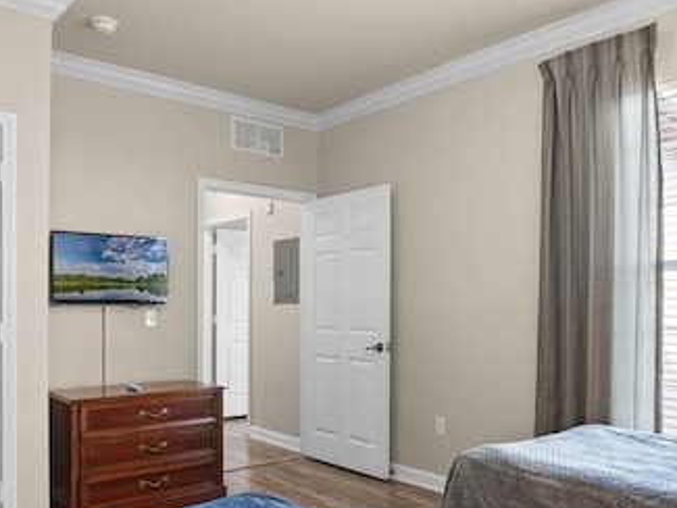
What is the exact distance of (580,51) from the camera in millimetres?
3647

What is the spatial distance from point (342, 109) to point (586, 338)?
2.70 metres

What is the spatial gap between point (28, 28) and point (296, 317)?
3155mm

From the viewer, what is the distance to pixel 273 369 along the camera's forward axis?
19.8ft

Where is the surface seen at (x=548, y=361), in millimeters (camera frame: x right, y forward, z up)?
(1158, 3623, -595)

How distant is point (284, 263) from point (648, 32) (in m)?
3.52

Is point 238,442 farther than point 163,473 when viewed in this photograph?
Yes

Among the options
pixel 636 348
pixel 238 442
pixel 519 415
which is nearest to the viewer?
pixel 636 348

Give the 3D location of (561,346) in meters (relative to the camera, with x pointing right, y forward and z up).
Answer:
(1.22, 3.60, -0.51)

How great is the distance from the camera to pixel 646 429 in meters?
3.20

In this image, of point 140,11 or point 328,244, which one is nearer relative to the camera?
point 140,11

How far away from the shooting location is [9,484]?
3.16 meters

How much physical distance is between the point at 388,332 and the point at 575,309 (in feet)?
4.81

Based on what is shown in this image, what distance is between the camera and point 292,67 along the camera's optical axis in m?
4.45

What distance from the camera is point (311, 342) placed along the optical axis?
5.31 m

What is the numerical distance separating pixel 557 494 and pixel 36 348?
2.52 m

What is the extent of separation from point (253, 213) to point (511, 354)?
3.25 meters

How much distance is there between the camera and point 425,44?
408 centimetres

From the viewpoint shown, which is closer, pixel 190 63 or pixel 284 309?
pixel 190 63

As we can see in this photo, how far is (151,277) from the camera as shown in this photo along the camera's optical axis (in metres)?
4.47

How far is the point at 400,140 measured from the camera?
190 inches

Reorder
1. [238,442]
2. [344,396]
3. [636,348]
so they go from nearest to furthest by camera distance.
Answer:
[636,348] → [344,396] → [238,442]

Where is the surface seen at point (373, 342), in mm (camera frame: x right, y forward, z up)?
(256, 4741, -640)
